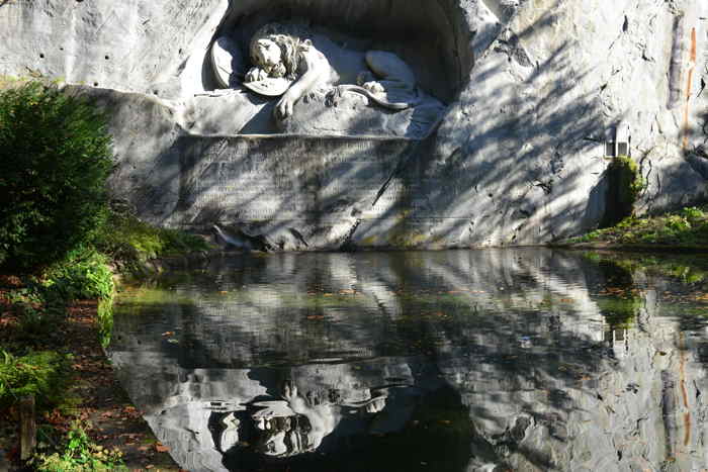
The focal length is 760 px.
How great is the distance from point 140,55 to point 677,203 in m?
12.9

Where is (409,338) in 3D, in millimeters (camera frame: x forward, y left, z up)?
(6582, -478, -886)

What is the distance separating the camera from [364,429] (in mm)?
4230

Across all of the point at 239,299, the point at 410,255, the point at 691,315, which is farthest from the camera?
the point at 410,255

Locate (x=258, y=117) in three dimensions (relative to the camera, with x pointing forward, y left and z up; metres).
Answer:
(17.69, 2.23, 2.76)

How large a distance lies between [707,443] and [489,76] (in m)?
14.1

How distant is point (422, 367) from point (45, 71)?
13601 mm

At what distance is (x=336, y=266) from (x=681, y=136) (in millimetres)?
10214

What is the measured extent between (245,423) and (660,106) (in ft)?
54.4

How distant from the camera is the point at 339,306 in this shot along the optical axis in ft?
27.5

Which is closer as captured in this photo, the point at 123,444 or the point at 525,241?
the point at 123,444

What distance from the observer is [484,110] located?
56.0 ft

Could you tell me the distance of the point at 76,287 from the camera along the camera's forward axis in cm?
812

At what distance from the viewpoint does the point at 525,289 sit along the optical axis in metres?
9.59

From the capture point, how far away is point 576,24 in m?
17.4

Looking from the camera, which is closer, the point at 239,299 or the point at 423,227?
the point at 239,299

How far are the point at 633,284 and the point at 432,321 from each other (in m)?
3.76

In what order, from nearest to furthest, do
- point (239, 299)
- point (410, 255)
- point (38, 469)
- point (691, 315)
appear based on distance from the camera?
point (38, 469)
point (691, 315)
point (239, 299)
point (410, 255)

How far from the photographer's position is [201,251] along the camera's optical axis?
15.1 meters

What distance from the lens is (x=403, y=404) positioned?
4629 mm

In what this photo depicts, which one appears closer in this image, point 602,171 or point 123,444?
point 123,444

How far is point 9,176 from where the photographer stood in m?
7.87

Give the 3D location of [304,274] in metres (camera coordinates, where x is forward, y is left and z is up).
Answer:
(11.70, 0.76, -0.59)
